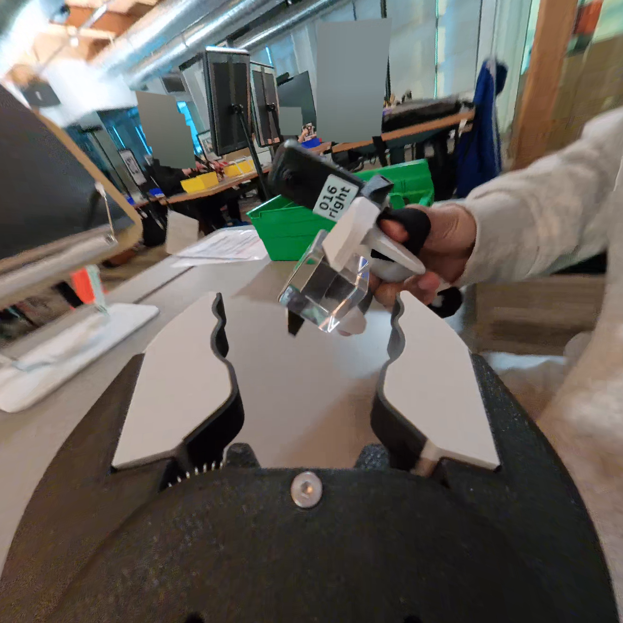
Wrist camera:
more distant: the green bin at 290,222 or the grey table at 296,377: The green bin
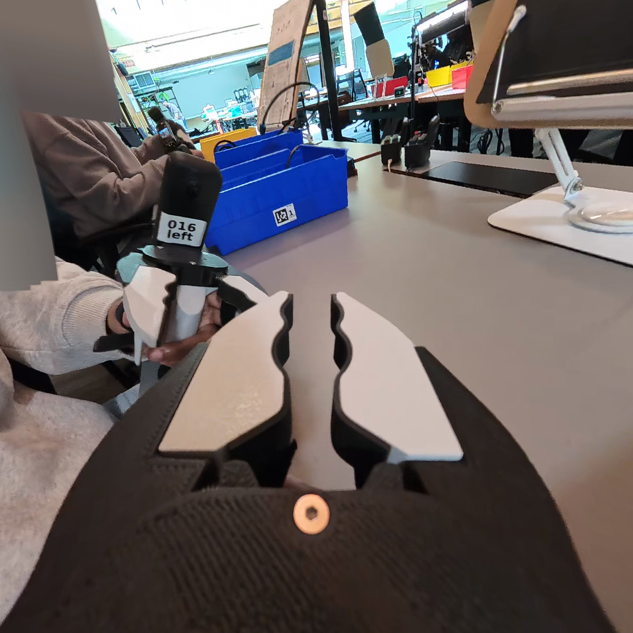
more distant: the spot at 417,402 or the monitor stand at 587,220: The monitor stand at 587,220
